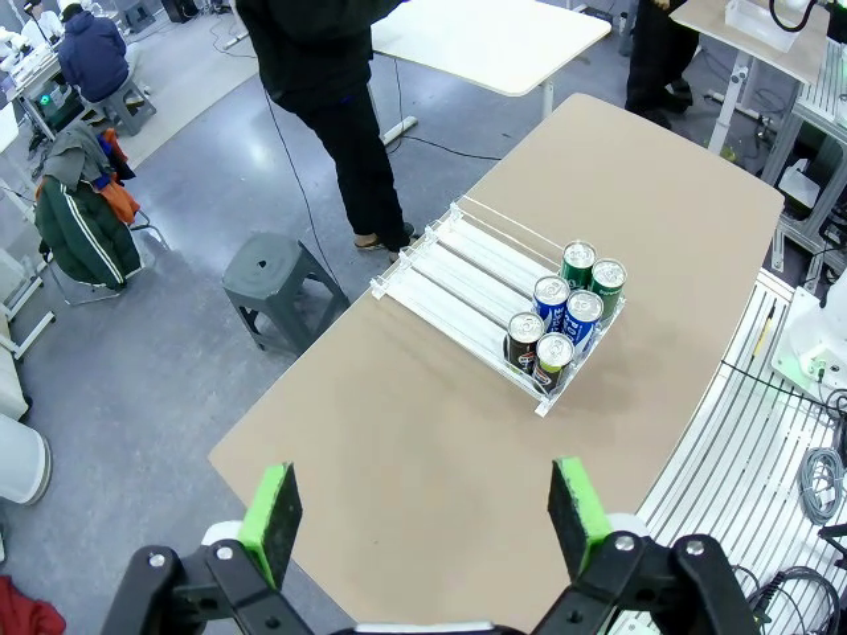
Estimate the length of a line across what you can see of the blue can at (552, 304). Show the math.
Physical span: about 4.7 cm
Edge pixels: (533, 300), (566, 307)
Span in pixels = sqrt((566 - 533)^2 + (307 - 300)^2) = 34 px
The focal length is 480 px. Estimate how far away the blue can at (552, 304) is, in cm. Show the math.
Depth = focal length * physical span / span in pixels = 480 * 4.7 / 34 = 66.4 cm
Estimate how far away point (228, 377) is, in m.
1.839
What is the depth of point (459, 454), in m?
0.705
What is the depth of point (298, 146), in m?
2.512
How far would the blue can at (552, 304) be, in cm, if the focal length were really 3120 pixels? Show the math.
Depth = focal length * physical span / span in pixels = 3120 * 4.7 / 34 = 431.3 cm
